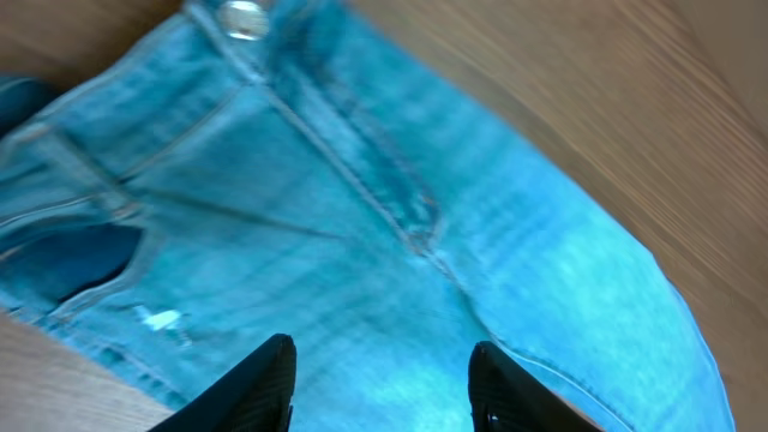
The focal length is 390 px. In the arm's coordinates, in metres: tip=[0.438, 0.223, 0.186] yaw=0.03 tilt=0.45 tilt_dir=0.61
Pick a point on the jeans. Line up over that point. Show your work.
Jeans: at (270, 186)
Going straight down, the gripper lands at: (280, 213)
Error right in the image ≈ -0.005 m
Error up in the image ≈ 0.018 m
Image right, in the arm's axes = (cos(yaw), sin(yaw)) = (cos(0.03), sin(0.03)) = (1.000, 0.030)
Image up, in the arm's axes = (-sin(yaw), cos(yaw)) = (-0.030, 1.000)
Move = error right × image right + error up × image up = -0.005 × (1.000, 0.030) + 0.018 × (-0.030, 1.000) = (-0.006, 0.018) m
Goal = tip + move = (0.438, 0.223) + (-0.006, 0.018) = (0.432, 0.241) m
Length of the move = √((-0.006)² + 0.018²) = 0.019 m
Lined up already (within 0.02 m)? 0.019 < 0.02, so yes
